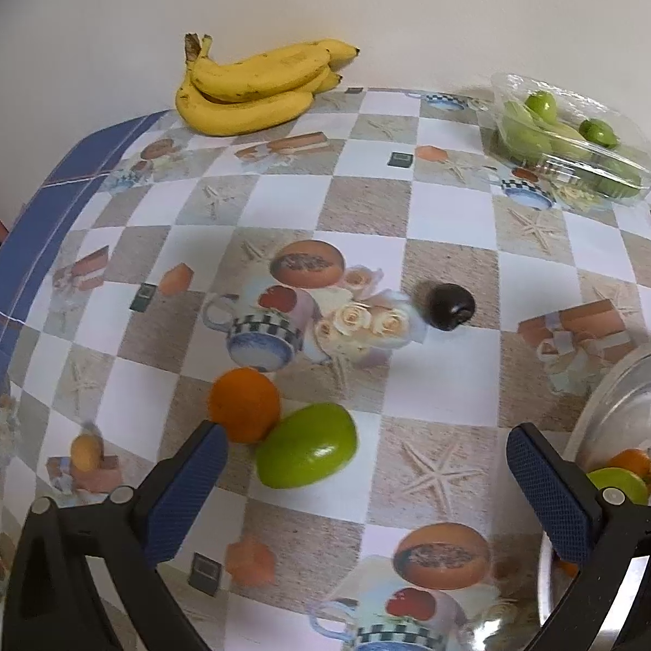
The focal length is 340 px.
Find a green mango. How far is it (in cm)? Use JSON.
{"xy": [314, 441], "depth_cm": 14.6}
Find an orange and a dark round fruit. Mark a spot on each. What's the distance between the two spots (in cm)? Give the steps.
Orange: at (244, 399), depth ~ 15.5 cm
Dark round fruit: at (451, 303), depth ~ 18.5 cm
Offset across the image ~ 11.8 cm
Depth offset = 18.5 - 15.5 = 3.0 cm
Total distance = sqrt(offset across the image**2 + depth offset**2) = sqrt(11.8**2 + 3.0**2) = 12.2 cm
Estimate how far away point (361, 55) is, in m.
0.313
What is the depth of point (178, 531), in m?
0.065
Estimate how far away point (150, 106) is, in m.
0.375
